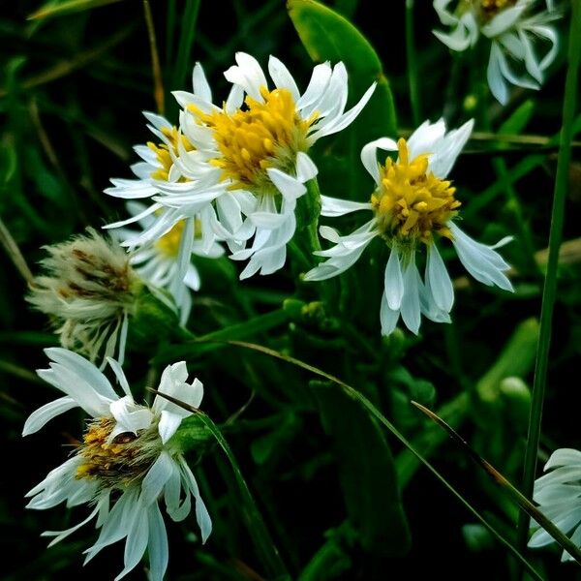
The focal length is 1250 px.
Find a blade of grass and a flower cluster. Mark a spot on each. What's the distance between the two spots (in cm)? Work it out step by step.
Blade of grass: pixel (246, 494), depth ≈ 16.2 cm
Flower cluster: pixel (235, 163), depth ≈ 16.5 cm
Gap in the image plane ≈ 4.3 cm
Depth gap = 16.5 - 16.2 = 0.3 cm
Total distance = √(gap in the image plane² + depth gap²) = √(4.3² + 0.3²) = 4.3 cm
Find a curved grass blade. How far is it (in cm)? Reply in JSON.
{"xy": [392, 431], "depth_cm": 15.5}
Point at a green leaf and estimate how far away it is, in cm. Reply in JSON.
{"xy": [364, 473], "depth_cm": 17.9}
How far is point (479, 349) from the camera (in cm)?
22.9
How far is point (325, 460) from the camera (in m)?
0.20
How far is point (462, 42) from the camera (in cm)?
19.4
